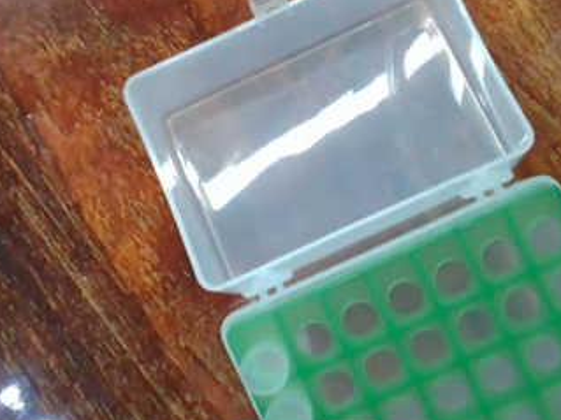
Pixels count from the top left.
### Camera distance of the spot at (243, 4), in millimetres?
397 millimetres.

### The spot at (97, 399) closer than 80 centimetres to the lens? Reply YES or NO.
YES.

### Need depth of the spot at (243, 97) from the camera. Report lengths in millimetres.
380 millimetres.

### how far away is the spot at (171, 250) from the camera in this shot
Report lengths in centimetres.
40.3 centimetres.

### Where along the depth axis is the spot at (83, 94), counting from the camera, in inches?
15.9 inches.

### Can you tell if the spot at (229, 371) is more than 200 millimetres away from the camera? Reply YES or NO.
YES.

